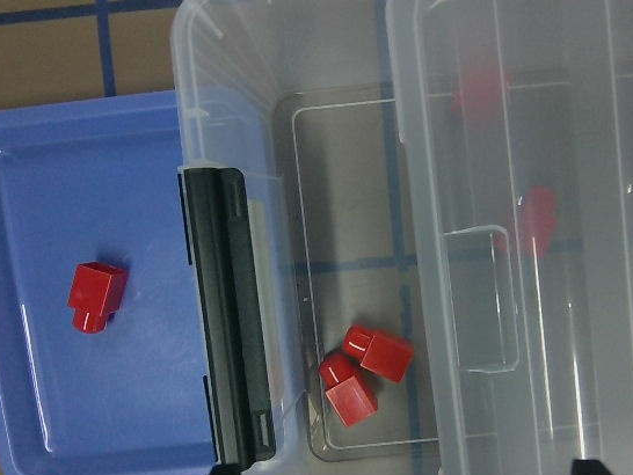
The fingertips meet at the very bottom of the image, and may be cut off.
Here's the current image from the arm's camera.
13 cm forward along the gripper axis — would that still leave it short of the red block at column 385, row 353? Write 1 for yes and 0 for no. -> 1
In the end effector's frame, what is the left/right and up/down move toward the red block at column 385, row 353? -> 0.5 cm right and 3.4 cm down
